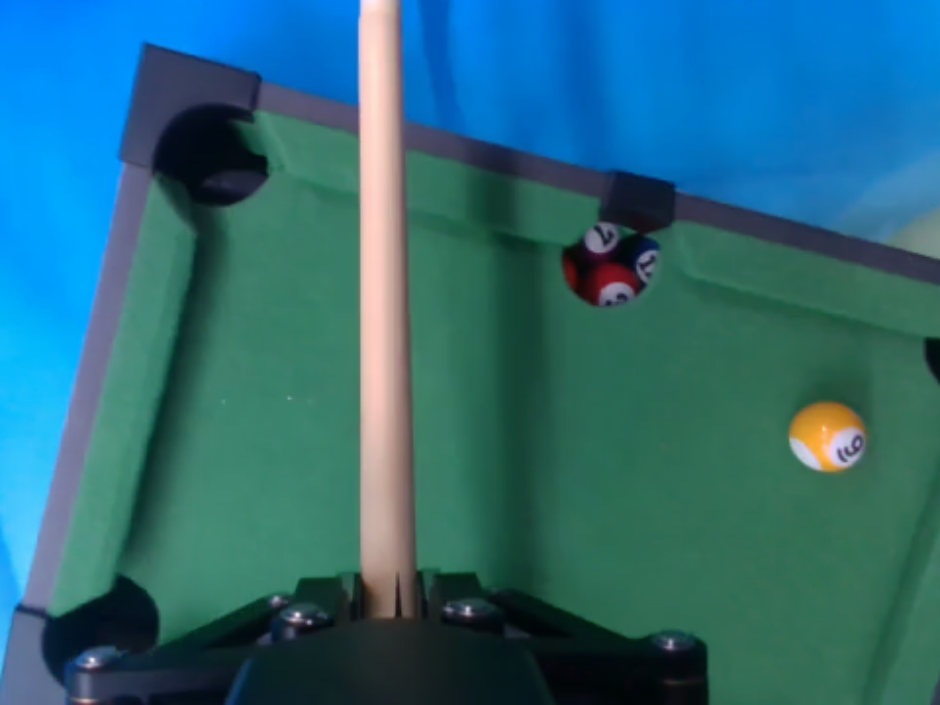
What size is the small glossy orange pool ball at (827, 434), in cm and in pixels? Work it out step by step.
Physical size ≈ 2.5 cm
Opposite edges: (827, 402), (827, 472)
Size in pixels = 472 - 402 = 70 px
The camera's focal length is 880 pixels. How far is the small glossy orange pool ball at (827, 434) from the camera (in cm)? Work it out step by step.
Distance = focal length * physical size / size in pixels = 880 * 2.5 / 70 = 31.4 cm
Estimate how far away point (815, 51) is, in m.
0.376
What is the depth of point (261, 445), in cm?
32.3
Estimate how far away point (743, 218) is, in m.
0.311
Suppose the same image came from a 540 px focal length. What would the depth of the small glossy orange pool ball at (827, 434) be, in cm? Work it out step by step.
Distance = focal length * physical size / size in pixels = 540 * 2.5 / 70 = 19.3 cm
